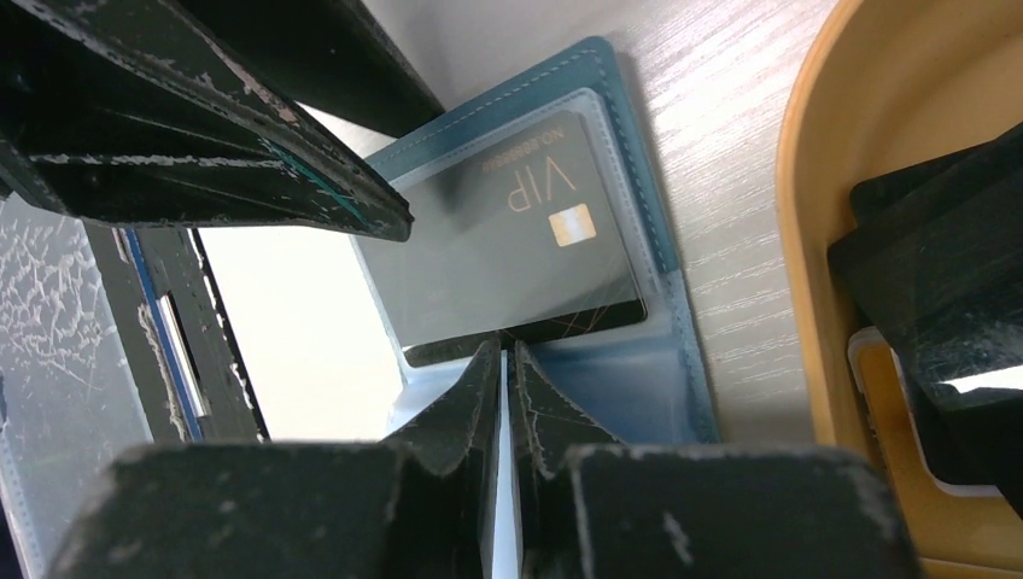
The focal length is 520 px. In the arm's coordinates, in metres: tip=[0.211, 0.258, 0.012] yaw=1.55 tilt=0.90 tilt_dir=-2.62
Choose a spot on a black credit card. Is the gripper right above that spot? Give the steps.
Black credit card: pixel (509, 268)
Where the gripper would land: (516, 344)
Gap right in the picture: about 0.005 m
Gap up in the picture: about 0.023 m
Picture right, in the arm's axes = (cos(yaw), sin(yaw)) = (cos(1.55), sin(1.55)) = (0.021, 1.000)
Picture up, in the arm's axes = (-sin(yaw), cos(yaw)) = (-1.000, 0.021)
Move = gap right * picture right + gap up * picture up = 0.005 * (0.021, 1.000) + 0.023 * (-1.000, 0.021) = (-0.023, 0.005) m
Goal = tip + move = (0.211, 0.258) + (-0.023, 0.005) = (0.188, 0.263) m
Length of the move = sqrt((-0.023)^2 + 0.005^2) = 0.024 m
Lined up (within 0.02 m)? 0.024 >= 0.02, so no
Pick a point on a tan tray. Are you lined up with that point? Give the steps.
Tan tray: pixel (907, 93)
Where the gripper would land: (516, 344)
Gap right in the picture: about 0.088 m
Gap up in the picture: about 0.060 m
Picture right, in the arm's axes = (cos(yaw), sin(yaw)) = (cos(1.55), sin(1.55)) = (0.021, 1.000)
Picture up, in the arm's axes = (-sin(yaw), cos(yaw)) = (-1.000, 0.021)
Move = gap right * picture right + gap up * picture up = 0.088 * (0.021, 1.000) + 0.060 * (-1.000, 0.021) = (-0.058, 0.089) m
Goal = tip + move = (0.211, 0.258) + (-0.058, 0.089) = (0.153, 0.347) m
Length of the move = sqrt((-0.058)^2 + 0.089^2) = 0.106 m
Lined up (within 0.02 m)? 0.106 >= 0.02, so no
